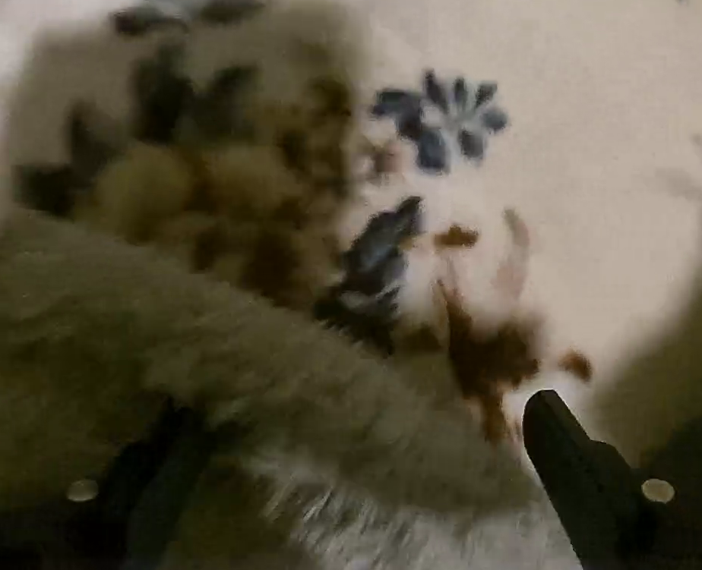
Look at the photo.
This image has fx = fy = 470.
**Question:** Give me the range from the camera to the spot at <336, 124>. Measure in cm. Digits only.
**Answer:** 11.5

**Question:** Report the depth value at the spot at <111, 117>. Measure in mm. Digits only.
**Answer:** 113

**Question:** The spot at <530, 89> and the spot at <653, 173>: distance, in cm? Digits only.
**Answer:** 4.7

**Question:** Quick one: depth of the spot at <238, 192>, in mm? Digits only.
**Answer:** 116

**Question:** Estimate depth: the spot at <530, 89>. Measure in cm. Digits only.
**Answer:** 11.4

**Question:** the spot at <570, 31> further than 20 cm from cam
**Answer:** no

